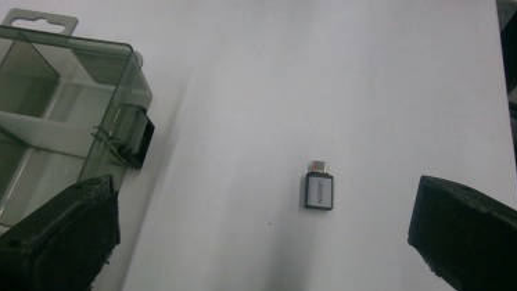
Can you tell whether the small grey USB-C adapter is broader than 1 in? Format: JSON -> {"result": false}
What's the depth of the small grey USB-C adapter in this frame? In inches, please. Format: JSON -> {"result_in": 6.4}
